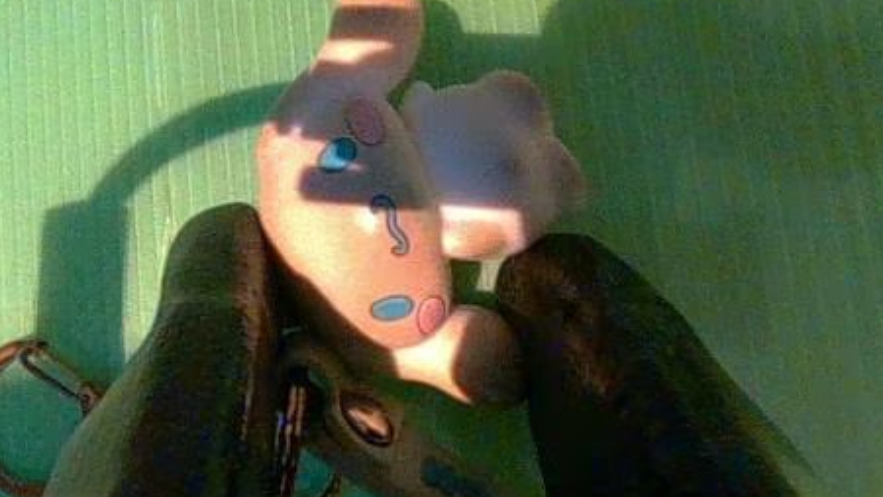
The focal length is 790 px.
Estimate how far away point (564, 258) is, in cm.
9.1
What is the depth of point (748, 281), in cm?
10.0
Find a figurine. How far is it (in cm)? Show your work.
Pixel: (373, 197)
Edge pixels: (260, 135), (551, 224)
Apparent size = √((551 - 260)² + (224 - 135)²) = 304 px
Actual size ≈ 3.6 cm
Depth = focal length × actual size / apparent size = 790 × 3.6 / 304 = 9.4 cm
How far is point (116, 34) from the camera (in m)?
0.13
